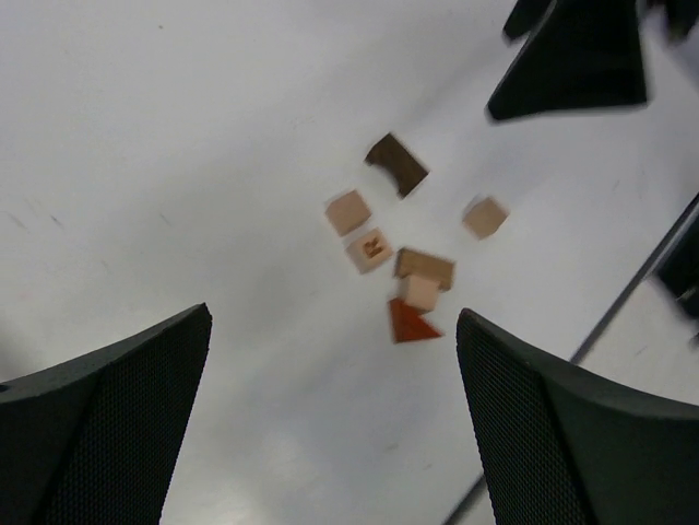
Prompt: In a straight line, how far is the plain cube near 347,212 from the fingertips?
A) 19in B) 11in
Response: B

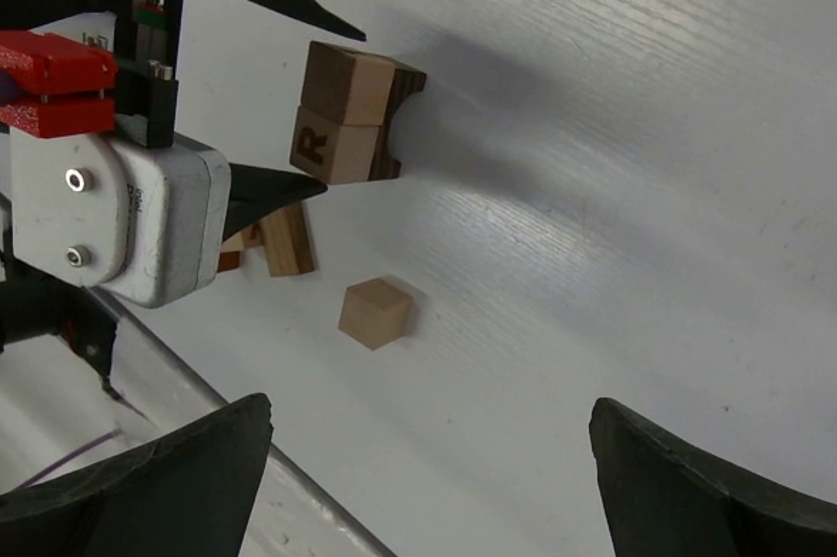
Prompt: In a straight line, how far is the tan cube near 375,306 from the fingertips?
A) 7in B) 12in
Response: A

